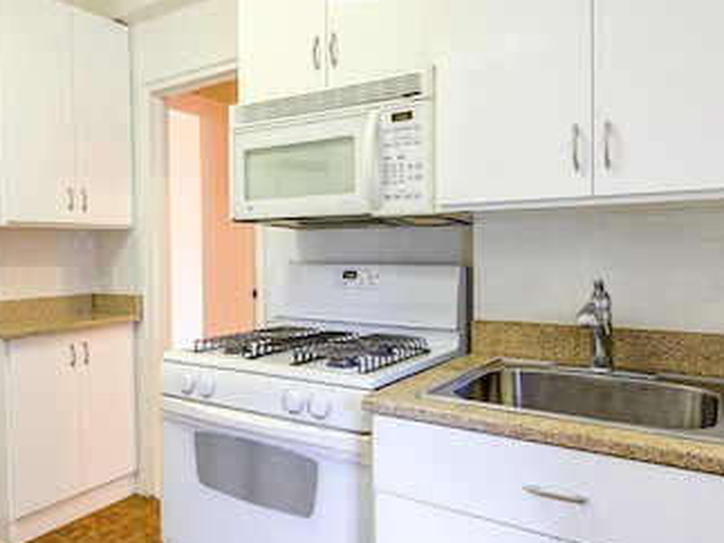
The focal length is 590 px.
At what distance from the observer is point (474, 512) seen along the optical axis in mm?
1232

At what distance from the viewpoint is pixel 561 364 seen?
5.70 feet

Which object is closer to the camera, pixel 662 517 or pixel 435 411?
pixel 662 517

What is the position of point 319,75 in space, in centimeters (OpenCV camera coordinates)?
(-13, -61, 182)

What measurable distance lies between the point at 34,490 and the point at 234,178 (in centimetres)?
166

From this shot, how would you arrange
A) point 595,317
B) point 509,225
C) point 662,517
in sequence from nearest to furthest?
point 662,517
point 595,317
point 509,225

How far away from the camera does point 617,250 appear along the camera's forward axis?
5.61 feet

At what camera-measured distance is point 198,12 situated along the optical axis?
265cm

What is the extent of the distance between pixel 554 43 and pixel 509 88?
138 millimetres

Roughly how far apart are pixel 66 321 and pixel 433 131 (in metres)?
2.04

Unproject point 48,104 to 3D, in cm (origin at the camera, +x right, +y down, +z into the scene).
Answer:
(-136, -73, 252)

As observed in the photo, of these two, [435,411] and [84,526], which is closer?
[435,411]

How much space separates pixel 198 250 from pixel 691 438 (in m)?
3.12

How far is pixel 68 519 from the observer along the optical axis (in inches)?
105

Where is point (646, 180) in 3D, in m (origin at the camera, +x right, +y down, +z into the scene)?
(0.62, -0.20, 1.31)

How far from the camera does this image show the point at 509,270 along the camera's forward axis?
187 cm

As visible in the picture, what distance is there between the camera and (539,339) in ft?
5.89

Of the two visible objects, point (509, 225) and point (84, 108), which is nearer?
point (509, 225)

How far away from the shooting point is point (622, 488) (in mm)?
1084

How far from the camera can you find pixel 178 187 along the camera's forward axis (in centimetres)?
357

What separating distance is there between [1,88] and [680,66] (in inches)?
95.6

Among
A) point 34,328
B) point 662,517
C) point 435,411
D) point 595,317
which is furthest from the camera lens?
point 34,328

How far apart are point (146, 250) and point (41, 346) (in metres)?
0.65
